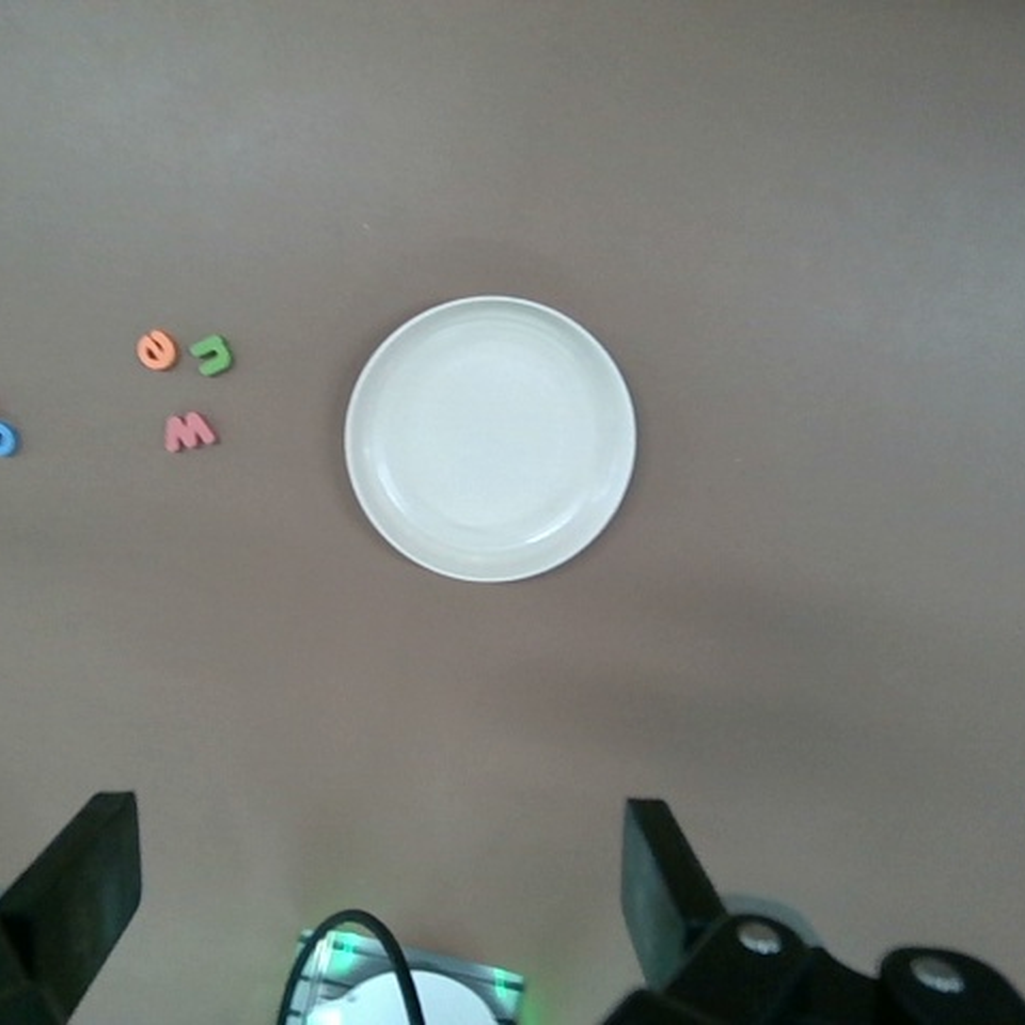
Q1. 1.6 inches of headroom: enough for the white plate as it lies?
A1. yes

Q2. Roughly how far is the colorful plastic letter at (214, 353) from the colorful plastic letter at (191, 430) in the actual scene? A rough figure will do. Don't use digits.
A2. two inches

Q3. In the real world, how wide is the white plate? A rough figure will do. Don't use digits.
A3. eight inches

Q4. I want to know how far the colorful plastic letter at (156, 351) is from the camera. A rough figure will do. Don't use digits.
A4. twenty-three inches

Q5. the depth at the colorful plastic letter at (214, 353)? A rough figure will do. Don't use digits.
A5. twenty-three inches

